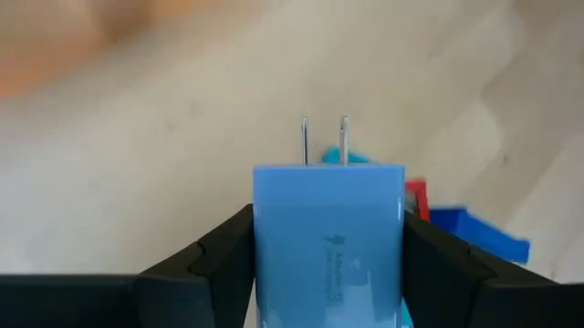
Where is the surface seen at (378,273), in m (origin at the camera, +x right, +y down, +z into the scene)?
(0.024, 0.031, 0.085)

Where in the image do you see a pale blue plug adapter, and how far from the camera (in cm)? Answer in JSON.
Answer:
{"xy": [328, 240], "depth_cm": 8.4}

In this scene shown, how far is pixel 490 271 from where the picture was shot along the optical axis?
2.41 inches

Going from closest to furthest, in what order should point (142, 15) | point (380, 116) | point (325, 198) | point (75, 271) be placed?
1. point (325, 198)
2. point (75, 271)
3. point (142, 15)
4. point (380, 116)

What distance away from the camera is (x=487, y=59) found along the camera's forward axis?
25.1cm

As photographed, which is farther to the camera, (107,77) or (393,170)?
(107,77)

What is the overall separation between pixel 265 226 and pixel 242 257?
1.1 centimetres

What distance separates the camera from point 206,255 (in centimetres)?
6.7

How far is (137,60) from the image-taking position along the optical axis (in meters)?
0.161

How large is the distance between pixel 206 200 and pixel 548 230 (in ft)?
0.940

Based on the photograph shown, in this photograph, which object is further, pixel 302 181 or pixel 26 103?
pixel 26 103

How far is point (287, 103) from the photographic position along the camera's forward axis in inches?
7.35

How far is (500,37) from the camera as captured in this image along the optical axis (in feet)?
0.852

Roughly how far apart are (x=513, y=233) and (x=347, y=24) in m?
0.213

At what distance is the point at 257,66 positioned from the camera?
0.183 m

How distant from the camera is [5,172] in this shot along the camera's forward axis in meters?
0.137

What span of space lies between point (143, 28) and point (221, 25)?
0.142 ft

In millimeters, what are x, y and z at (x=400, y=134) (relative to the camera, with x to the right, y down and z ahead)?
(76, -24, 212)
